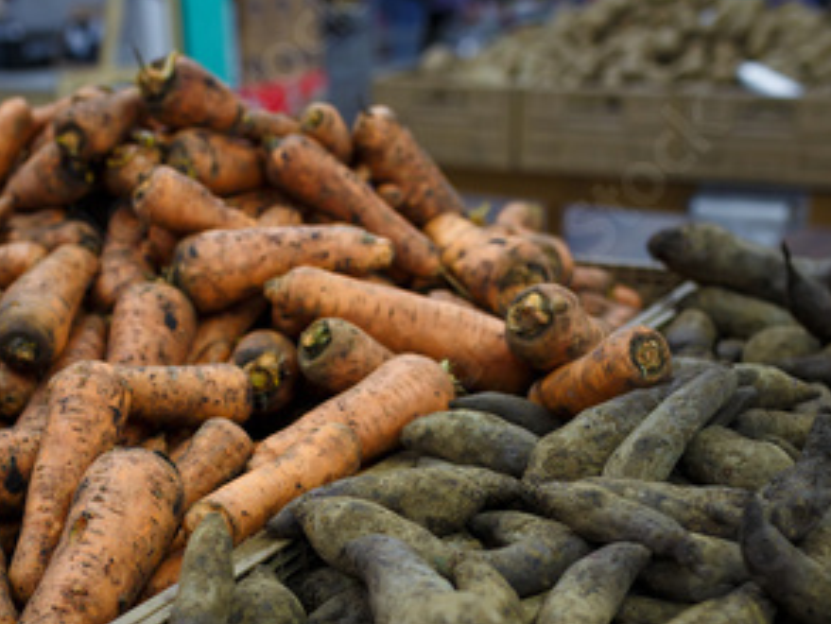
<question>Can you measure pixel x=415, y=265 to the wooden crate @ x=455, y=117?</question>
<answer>128 centimeters.</answer>
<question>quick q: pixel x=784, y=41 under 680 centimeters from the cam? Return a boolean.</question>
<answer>True</answer>
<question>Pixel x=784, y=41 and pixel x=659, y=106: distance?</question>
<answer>61 centimeters.</answer>
